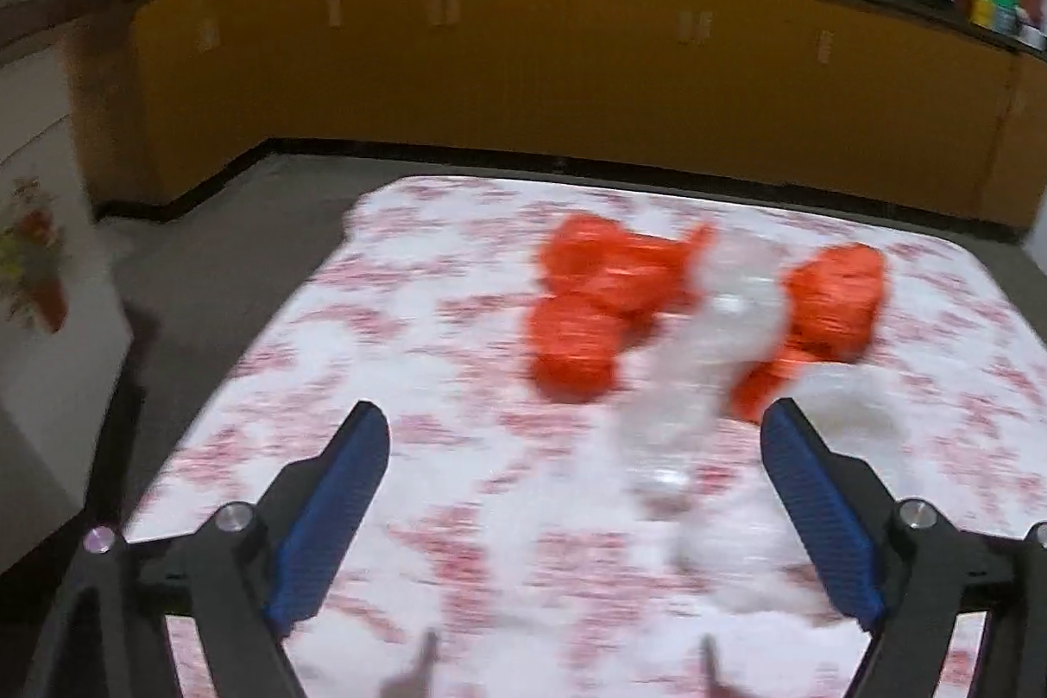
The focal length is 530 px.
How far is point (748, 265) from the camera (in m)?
0.269
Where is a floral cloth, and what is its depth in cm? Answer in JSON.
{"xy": [510, 656], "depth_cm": 14.3}
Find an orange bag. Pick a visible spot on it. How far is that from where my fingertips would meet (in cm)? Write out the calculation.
Where the fingertips would meet: pixel (576, 409), depth: about 13.1 cm
Orange bag: pixel (572, 339), depth: about 24.5 cm
Forward = object depth - fingertip depth = 24.5 - 13.1 = 11.4 cm
Right of the fingertips: about -0.2 cm
Down from the fingertips: about -0.3 cm
Distance = sqrt(forward^2 + right^2 + down^2) = sqrt(11.4^2 + (-0.2)^2 + (-0.3)^2) = 11.4 cm
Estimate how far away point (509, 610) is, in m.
0.158
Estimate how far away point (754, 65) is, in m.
1.443
